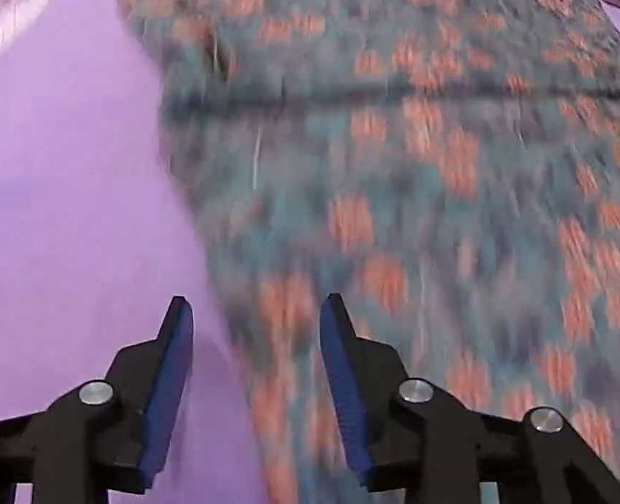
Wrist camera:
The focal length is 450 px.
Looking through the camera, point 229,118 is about 17.7 cm away.
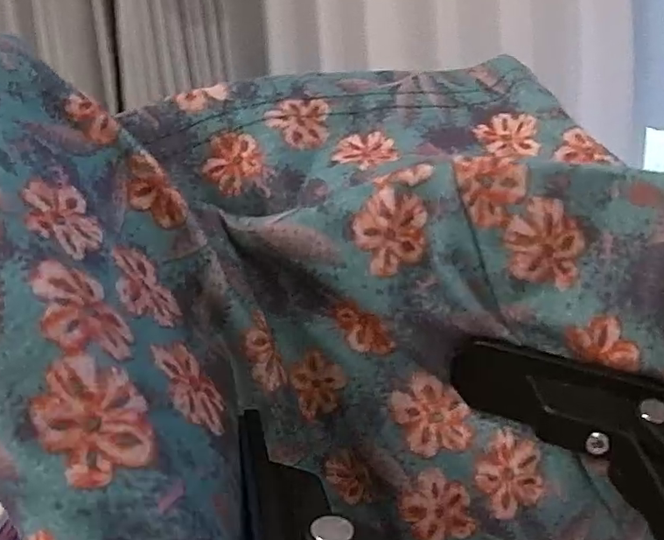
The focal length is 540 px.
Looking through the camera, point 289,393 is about 13.6 cm away.
